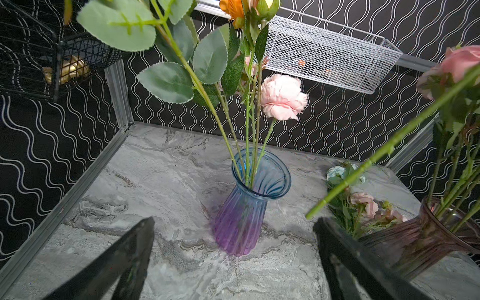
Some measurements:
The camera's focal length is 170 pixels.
Which object has less sideways clearance from the picture's right border, the brown vase at column 415, row 243 or the pink flower at column 284, row 101?
A) the pink flower
B) the brown vase
B)
If the arm must approach the pink flower at column 284, row 101 from the side without crossing over the brown vase at column 415, row 243 in the image, should it come from the left or right?
A) right
B) left
B)
